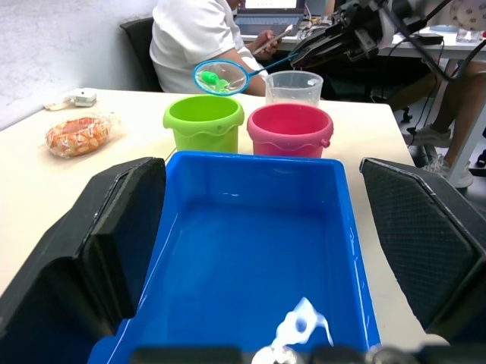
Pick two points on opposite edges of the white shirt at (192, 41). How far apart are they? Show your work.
Physical size ~ 28.5 cm
Edge pixels: (151, 58), (236, 23)
Size in pixels = sqrt((236 - 151)**2 + (58 - 23)**2) = 92 px
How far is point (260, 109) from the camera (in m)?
0.388
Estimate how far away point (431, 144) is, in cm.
153.4
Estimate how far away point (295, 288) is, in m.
0.247
